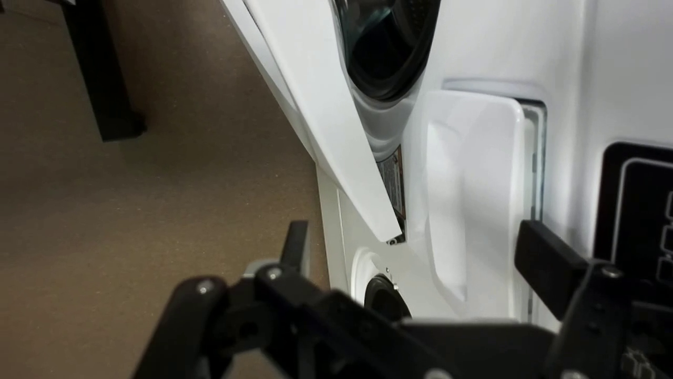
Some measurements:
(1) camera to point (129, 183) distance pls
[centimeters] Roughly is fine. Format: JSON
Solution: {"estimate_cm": 89}
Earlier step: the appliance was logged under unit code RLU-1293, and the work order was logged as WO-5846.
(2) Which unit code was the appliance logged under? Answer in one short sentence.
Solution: The appliance was logged under unit code RLU-1293.
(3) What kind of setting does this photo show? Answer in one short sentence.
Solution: It shows an indoor space with a white appliance standing on a plain floor.
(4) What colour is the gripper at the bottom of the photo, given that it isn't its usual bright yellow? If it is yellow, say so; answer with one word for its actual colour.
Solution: Black
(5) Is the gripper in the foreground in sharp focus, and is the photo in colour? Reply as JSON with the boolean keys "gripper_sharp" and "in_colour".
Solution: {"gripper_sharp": false, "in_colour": true}
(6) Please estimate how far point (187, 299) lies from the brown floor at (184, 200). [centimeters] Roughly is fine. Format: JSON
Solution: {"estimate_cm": 89}
